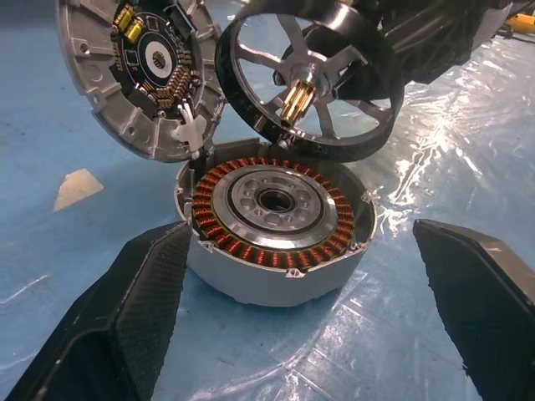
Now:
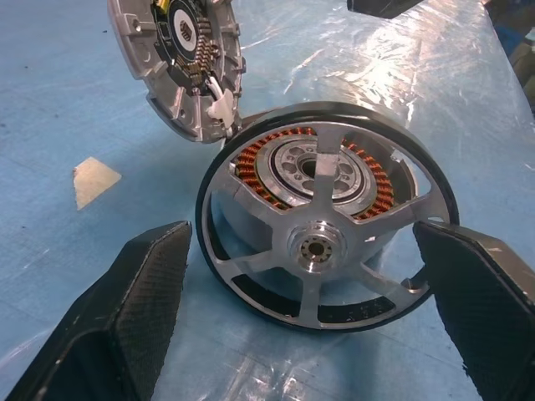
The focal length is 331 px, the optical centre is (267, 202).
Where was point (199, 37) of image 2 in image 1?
[176, 66]
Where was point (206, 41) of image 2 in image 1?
[183, 71]
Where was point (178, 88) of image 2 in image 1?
[134, 108]
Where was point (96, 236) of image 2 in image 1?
[58, 237]
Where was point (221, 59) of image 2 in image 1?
[201, 88]
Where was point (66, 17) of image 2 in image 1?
hidden
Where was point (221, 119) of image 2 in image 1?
[186, 142]
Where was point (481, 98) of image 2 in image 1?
[515, 150]
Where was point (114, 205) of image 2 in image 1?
[86, 212]
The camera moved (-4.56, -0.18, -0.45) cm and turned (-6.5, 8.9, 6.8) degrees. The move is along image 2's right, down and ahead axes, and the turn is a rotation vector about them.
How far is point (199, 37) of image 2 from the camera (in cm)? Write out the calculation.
Same point in image 1: (176, 66)
Lens distortion: small
Without the rotation = (176, 66) rotated by (6.5, -8.9, -6.8) degrees = (91, 26)
Shift in x = 91 - 199 = -108 px
Pixels from centre = 91 - 267 = -176 px
Depth = (focal length * move right - pixels from centre * move ahead) / shift = (331 * (-4.56) - (-176) * (-0.45)) / (-108) = (-1509.36 - 79.2) / (-108) = -1588.56 / (-108) = 14.7 cm
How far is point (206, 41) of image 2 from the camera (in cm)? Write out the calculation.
Same point in image 1: (183, 71)
Lens distortion: small
Without the rotation = (183, 71) rotated by (6.5, -8.9, -6.8) degrees = (100, 31)
Shift in x = 100 - 206 = -106 px
Pixels from centre = 100 - 267 = -167 px
Depth = (focal length * move right - pixels from centre * move ahead) / shift = (331 * (-4.56) - (-167) * (-0.45)) / (-106) = (-1509.36 - 75.15) / (-106) = -1584.51 / (-106) = 14.9 cm
